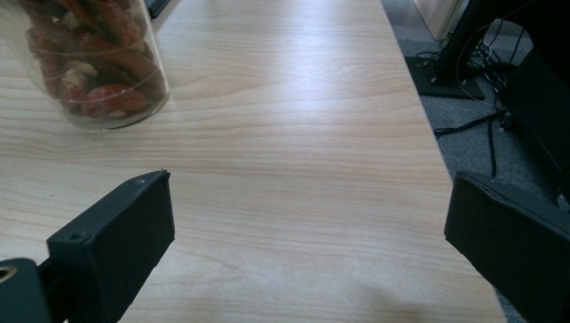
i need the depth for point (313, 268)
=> Roughly 119 millimeters from the viewpoint.
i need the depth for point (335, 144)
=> Roughly 165 millimeters from the viewpoint.
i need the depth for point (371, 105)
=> Roughly 188 millimeters from the viewpoint.
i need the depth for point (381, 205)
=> Roughly 140 millimeters from the viewpoint.
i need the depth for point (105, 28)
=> Roughly 133 millimeters from the viewpoint.
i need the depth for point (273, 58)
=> Roughly 219 millimeters from the viewpoint.
